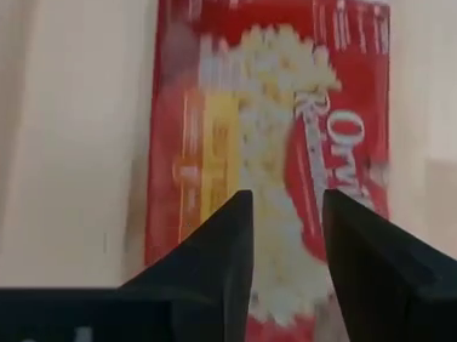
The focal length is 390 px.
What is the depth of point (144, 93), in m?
0.156
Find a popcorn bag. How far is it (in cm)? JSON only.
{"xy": [270, 102], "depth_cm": 15.9}
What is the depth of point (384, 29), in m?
0.183
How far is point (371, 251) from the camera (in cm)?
7.0
